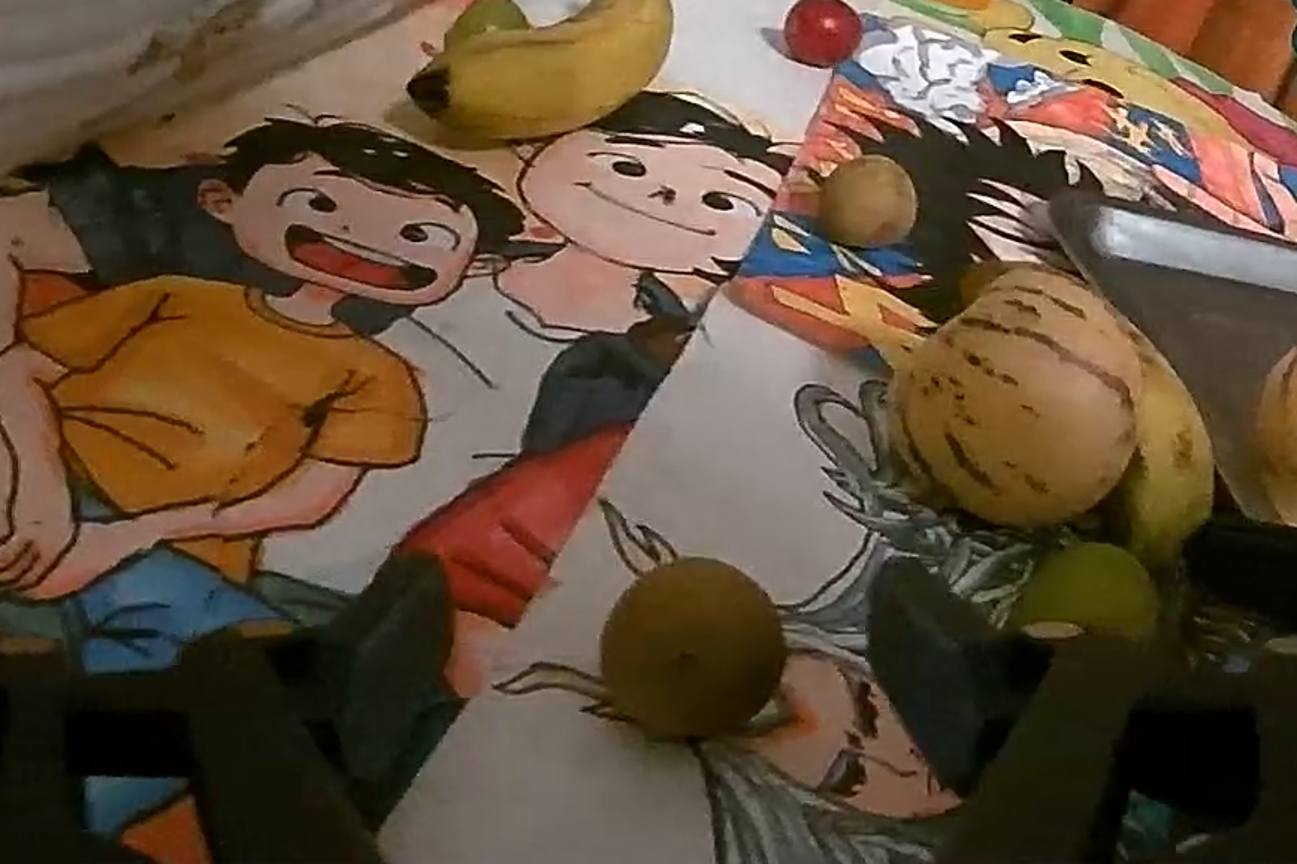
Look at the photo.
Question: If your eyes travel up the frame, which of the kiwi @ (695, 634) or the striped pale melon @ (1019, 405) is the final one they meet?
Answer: the striped pale melon

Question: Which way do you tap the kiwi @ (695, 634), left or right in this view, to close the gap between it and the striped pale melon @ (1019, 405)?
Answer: right

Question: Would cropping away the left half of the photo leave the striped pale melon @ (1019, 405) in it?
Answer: yes

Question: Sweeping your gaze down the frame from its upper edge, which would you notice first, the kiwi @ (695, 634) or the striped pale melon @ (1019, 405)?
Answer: the striped pale melon

